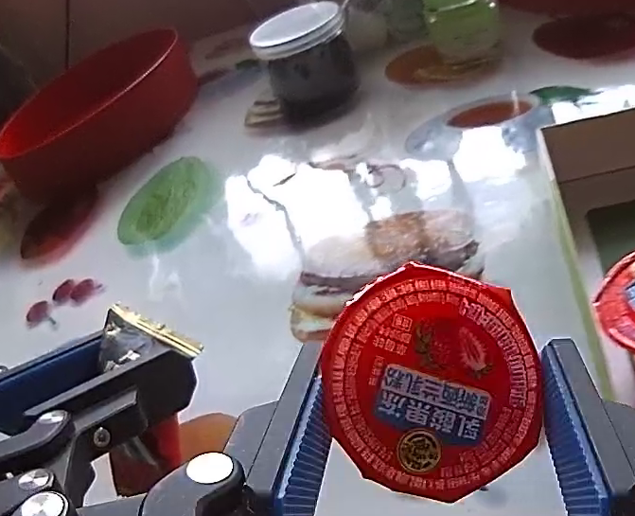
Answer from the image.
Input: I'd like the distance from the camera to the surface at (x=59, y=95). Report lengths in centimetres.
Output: Somewhere near 59.0 centimetres.
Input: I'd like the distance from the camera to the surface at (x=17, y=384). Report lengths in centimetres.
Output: Somewhere near 15.7 centimetres.
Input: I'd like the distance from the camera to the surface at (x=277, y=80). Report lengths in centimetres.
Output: Somewhere near 41.6 centimetres.
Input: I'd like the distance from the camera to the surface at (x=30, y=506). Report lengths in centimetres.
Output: Somewhere near 7.6 centimetres.
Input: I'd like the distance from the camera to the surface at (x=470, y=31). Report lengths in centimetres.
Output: Somewhere near 37.4 centimetres.
